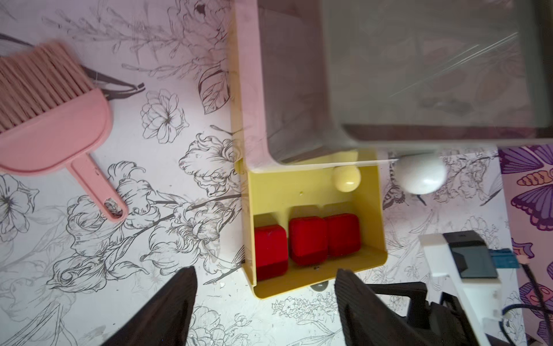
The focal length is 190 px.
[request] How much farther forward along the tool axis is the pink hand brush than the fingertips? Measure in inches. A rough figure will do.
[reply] 6
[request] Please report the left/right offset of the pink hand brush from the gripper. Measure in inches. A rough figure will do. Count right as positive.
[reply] -9
